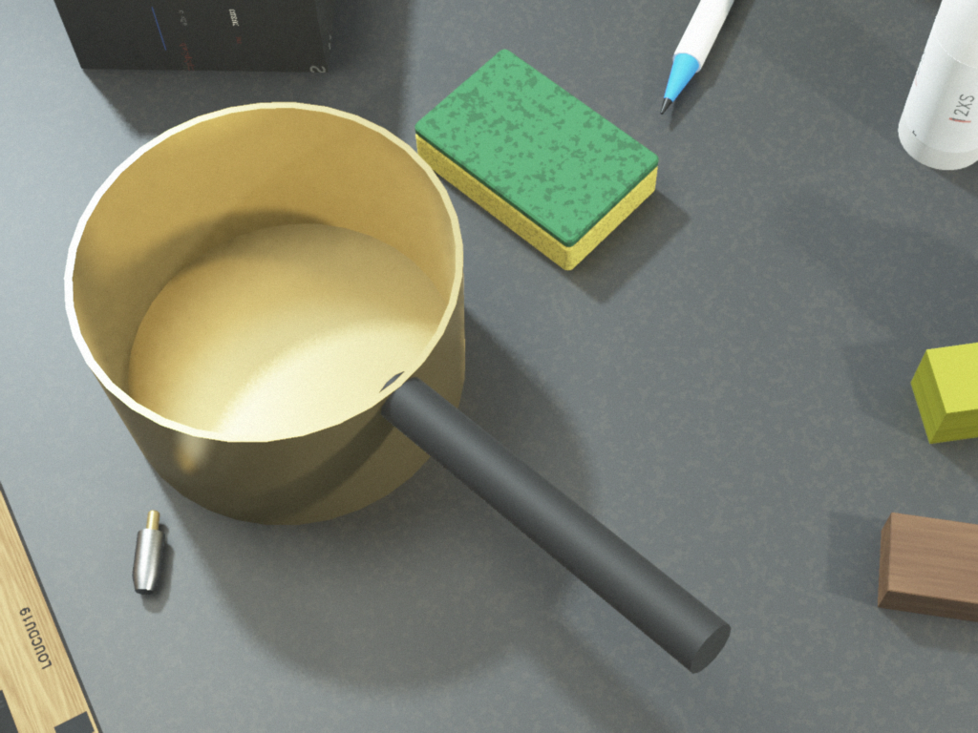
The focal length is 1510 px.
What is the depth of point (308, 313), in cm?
73.8
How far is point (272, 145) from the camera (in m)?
0.707
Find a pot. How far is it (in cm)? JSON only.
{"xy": [306, 325], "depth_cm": 73.5}
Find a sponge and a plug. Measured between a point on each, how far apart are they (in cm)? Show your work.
Sponge: pixel (537, 158), depth ≈ 74.9 cm
Plug: pixel (148, 555), depth ≈ 67.2 cm
Difference across the image ≈ 25.6 cm
Depth difference = 74.9 - 67.2 = 7.7 cm
Straight-line distance = √(difference across the image² + depth difference²) = √(25.6² + 7.7²) = 26.7 cm
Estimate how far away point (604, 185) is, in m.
0.740
